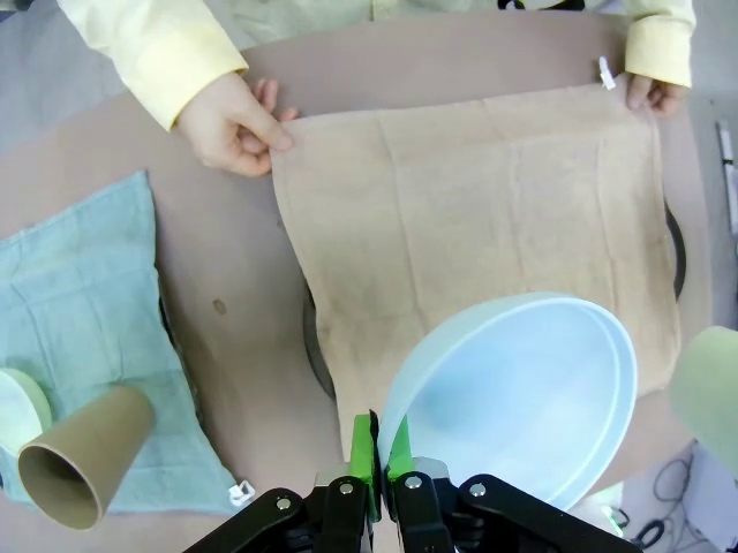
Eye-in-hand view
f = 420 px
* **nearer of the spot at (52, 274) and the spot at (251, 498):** The spot at (52, 274)
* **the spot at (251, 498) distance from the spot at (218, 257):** 270 mm
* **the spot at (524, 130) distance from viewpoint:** 389 mm
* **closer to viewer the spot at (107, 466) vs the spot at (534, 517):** The spot at (534, 517)
